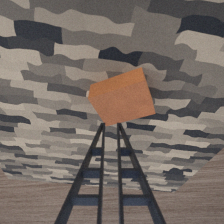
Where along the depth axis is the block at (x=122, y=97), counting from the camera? 12.6 centimetres
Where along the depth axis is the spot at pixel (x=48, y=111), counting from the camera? 16.5 centimetres
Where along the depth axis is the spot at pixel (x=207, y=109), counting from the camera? 15.7 centimetres
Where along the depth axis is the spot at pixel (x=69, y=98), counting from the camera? 15.2 centimetres
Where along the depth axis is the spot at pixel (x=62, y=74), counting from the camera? 13.4 centimetres
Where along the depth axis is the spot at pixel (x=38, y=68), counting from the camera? 13.1 centimetres
